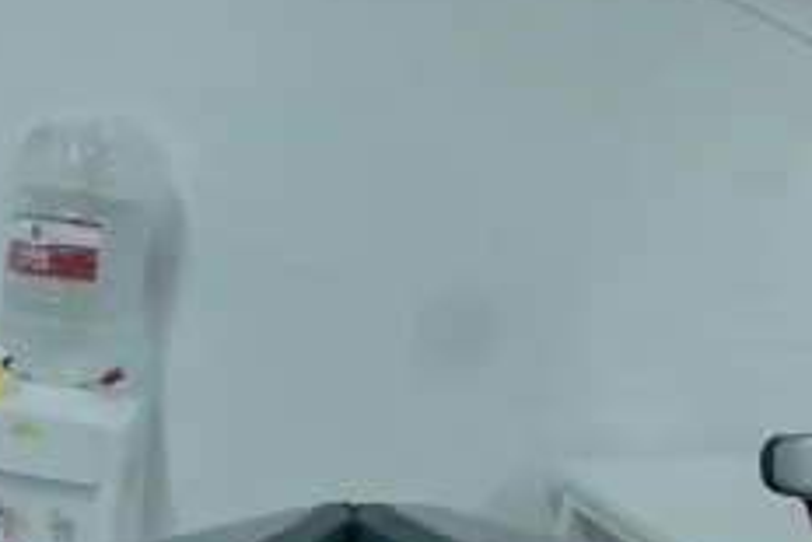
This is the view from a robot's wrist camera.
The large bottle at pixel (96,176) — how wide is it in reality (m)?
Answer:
0.242 meters
